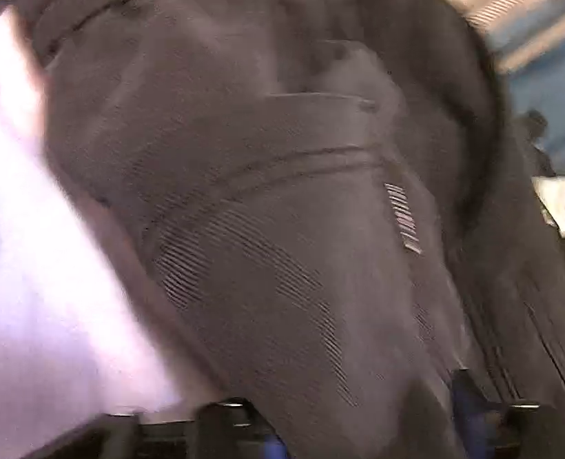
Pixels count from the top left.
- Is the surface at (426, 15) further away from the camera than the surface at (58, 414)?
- yes
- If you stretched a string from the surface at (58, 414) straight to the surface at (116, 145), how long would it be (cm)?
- approx. 7.2 centimeters
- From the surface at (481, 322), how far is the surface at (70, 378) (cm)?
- approx. 19.7 centimeters
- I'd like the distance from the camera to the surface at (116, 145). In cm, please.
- approx. 13.7 centimeters
